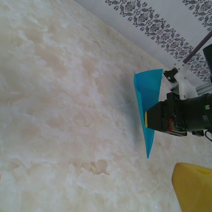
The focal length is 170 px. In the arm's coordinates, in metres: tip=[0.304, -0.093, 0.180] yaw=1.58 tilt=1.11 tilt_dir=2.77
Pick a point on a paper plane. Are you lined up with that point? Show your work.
Paper plane: at (148, 95)
Going straight down, the gripper lands at: (1, 190)
Gap right in the image ≈ 0.249 m
Gap up in the image ≈ 0.204 m
Image right, in the arm's axes = (cos(yaw), sin(yaw)) = (cos(1.58), sin(1.58)) = (-0.009, 1.000)
Image up, in the arm's axes = (-sin(yaw), cos(yaw)) = (-1.000, -0.009)
Move = gap right · image right + gap up · image up = 0.249 · (-0.009, 1.000) + 0.204 · (-1.000, -0.009) = (-0.206, 0.247) m
New position = tip + move = (0.304, -0.093) + (-0.206, 0.247) = (0.098, 0.154) m
Distance to move = √((-0.206)² + 0.247²) = 0.322 m
Lined up (within 0.02 m)? 0.322 ≥ 0.02, so no
